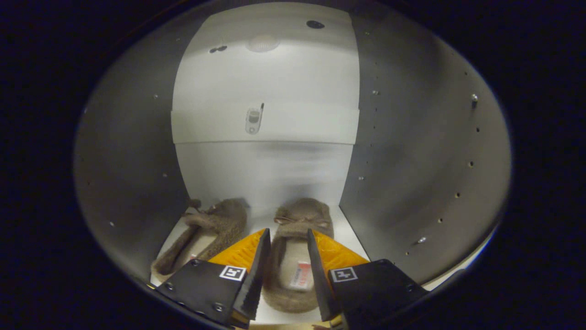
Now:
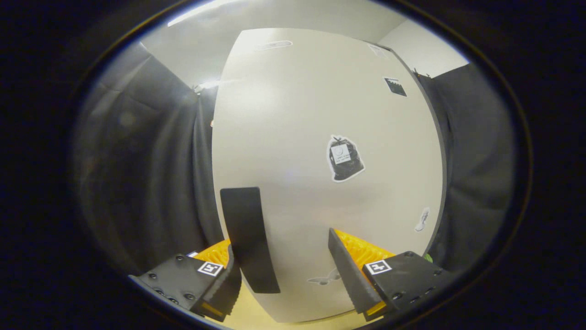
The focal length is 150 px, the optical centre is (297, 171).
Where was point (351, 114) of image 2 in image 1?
out of view
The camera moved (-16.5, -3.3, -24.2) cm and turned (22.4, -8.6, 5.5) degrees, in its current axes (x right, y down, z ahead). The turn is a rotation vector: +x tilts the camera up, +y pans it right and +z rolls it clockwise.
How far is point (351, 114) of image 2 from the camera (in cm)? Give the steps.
In image 1: out of view, so can't triangulate
Depth: about 15.0 cm
